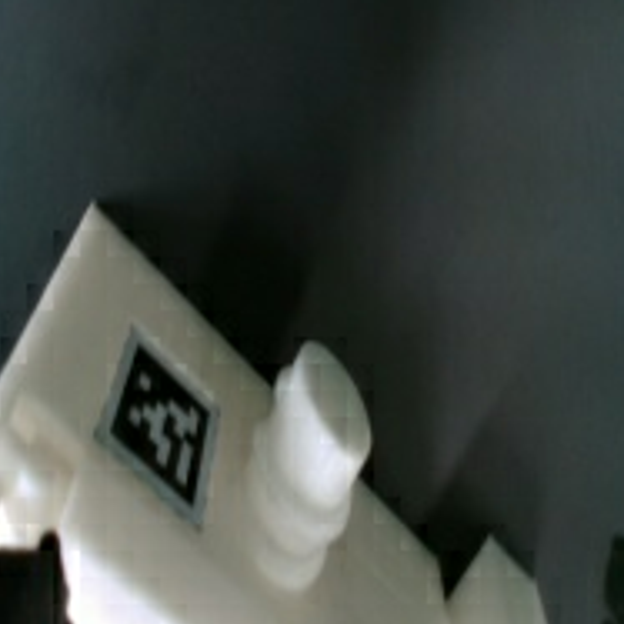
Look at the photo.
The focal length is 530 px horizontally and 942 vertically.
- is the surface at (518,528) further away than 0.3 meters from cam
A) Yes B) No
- B
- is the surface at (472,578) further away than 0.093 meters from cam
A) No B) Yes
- B
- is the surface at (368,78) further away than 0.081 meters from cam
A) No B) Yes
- B
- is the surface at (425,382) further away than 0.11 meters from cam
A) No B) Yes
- B
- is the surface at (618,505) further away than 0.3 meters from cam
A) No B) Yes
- A
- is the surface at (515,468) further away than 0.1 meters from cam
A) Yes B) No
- A
